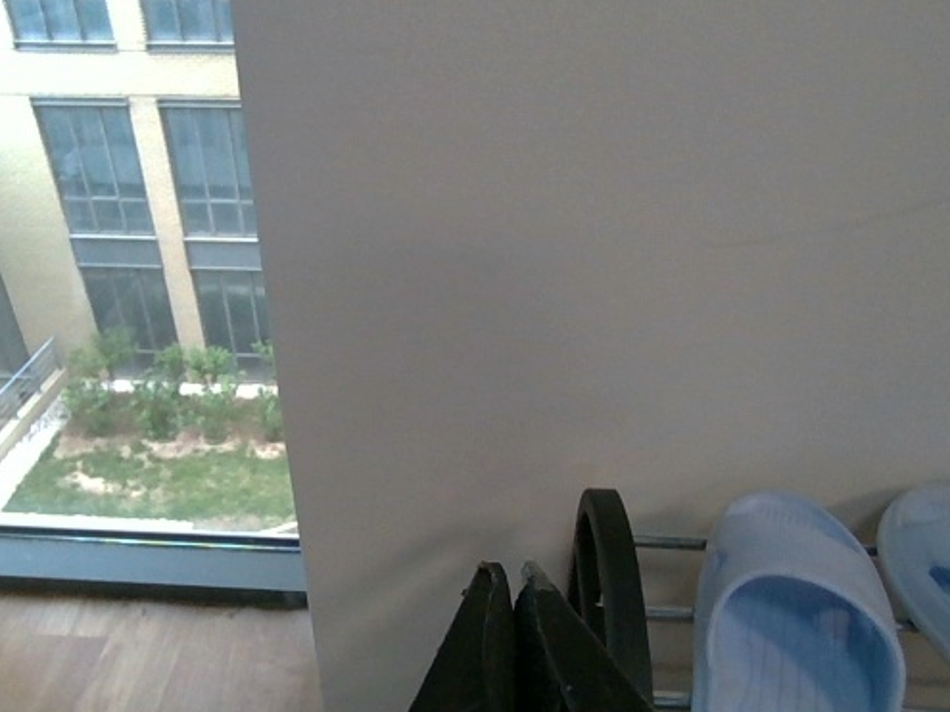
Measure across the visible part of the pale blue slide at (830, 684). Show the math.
Physical size ≈ 9.6 cm
Edge pixels: (696, 679), (903, 688)
Size in the image = sqrt((903 - 696)^2 + (688 - 679)^2) = 207 px
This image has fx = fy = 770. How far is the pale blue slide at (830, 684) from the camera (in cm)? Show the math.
Distance = focal length * physical size / size in the image = 770 * 9.6 / 207 = 35.7 cm
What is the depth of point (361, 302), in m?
0.447
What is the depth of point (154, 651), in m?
1.032
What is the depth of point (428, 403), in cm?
48.3
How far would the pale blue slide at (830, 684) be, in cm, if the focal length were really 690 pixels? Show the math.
Distance = focal length * physical size / size in the image = 690 * 9.6 / 207 = 32.0 cm
